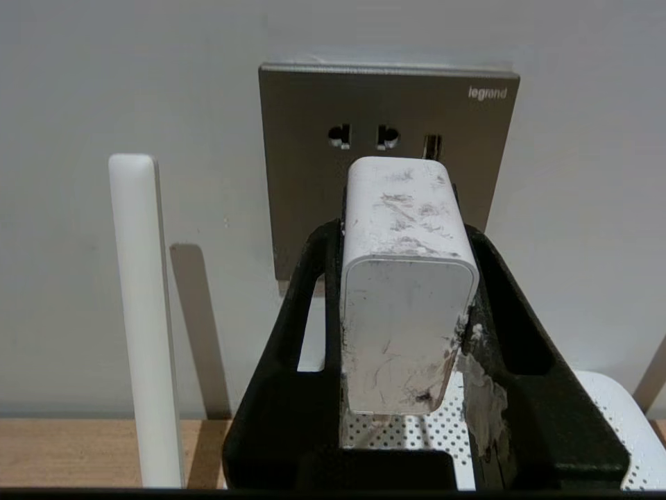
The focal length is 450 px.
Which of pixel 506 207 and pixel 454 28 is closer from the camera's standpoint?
pixel 454 28

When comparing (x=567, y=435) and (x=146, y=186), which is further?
(x=146, y=186)

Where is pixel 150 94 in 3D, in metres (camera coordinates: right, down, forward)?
(-0.065, -0.055, 0.165)

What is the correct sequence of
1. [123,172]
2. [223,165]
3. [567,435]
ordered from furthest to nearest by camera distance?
[223,165] → [123,172] → [567,435]

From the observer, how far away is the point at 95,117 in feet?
0.556

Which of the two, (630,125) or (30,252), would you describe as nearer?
(630,125)

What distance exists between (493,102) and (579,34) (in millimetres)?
37

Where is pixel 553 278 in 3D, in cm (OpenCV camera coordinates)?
(10.3, 1.3, 20.4)

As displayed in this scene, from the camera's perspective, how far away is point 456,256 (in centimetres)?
9.3

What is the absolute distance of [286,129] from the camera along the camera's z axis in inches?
6.39

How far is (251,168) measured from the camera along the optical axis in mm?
178

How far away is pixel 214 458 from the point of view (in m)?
0.234

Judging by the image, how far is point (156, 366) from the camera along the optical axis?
0.155m

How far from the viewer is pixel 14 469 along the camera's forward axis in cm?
22.8

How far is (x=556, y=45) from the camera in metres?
0.153

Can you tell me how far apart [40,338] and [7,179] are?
8.3 cm

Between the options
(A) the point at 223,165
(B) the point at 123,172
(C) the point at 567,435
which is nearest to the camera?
(C) the point at 567,435

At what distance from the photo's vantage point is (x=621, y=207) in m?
0.185

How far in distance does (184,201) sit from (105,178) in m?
0.031

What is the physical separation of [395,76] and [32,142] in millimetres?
136

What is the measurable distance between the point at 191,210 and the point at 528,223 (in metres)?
0.141

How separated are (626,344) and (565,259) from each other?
0.233 feet

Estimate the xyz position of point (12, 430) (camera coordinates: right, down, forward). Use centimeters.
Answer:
(-16.8, 9.5, 24.4)
